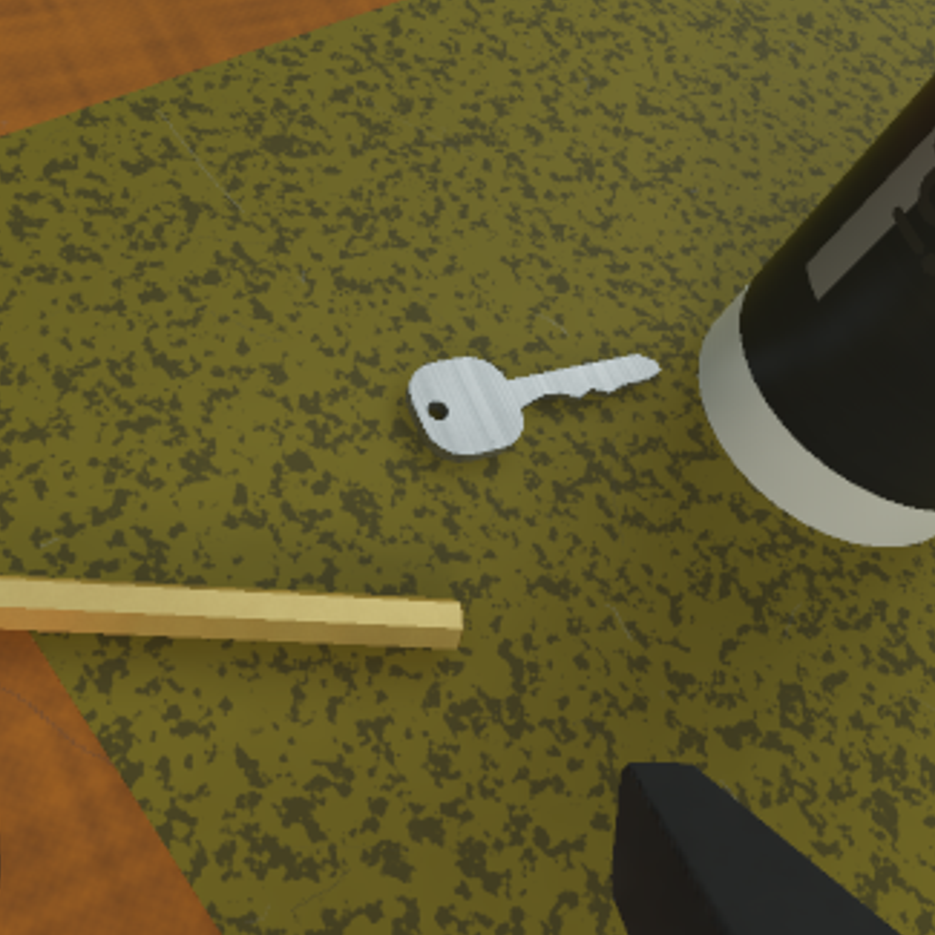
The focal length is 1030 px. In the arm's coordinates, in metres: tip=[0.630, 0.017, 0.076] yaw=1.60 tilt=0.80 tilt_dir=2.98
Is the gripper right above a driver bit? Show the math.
Driver bit: pixel (217, 611)
Where the gripper would land if lowered straight down: (245, 880)
Gap right in the image: about -0.006 m
Gap up in the image: about 0.035 m
Image right, in the arm's axes = (cos(yaw), sin(yaw)) = (cos(1.60), sin(1.60)) = (-0.029, 1.000)
Image up, in the arm's axes = (-sin(yaw), cos(yaw)) = (-1.000, -0.029)
Move = gap right * image right + gap up * image up = -0.006 * (-0.029, 1.000) + 0.035 * (-1.000, -0.029) = (-0.035, -0.007) m
New position = tip + move = (0.630, 0.017) + (-0.035, -0.007) = (0.595, 0.010) m
Distance to move = sqrt((-0.035)^2 + (-0.007)^2) = 0.036 m
Lined up (within 0.02 m)? 0.036 >= 0.02, so no
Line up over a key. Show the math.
Key: pixel (499, 401)
Where the gripper would land if lowered straight down: (245, 880)
Gap right in the image: about 0.042 m
Gap up in the image: about 0.080 m
Image right, in the arm's axes = (cos(yaw), sin(yaw)) = (cos(1.60), sin(1.60)) = (-0.029, 1.000)
Image up, in the arm's axes = (-sin(yaw), cos(yaw)) = (-1.000, -0.029)
Move = gap right * image right + gap up * image up = 0.042 * (-0.029, 1.000) + 0.080 * (-1.000, -0.029) = (-0.081, 0.040) m
New position = tip + move = (0.630, 0.017) + (-0.081, 0.040) = (0.549, 0.057) m
Distance to move = sqrt((-0.081)^2 + 0.040^2) = 0.090 m
Already lined up (within 0.02 m)? 0.090 >= 0.02, so no
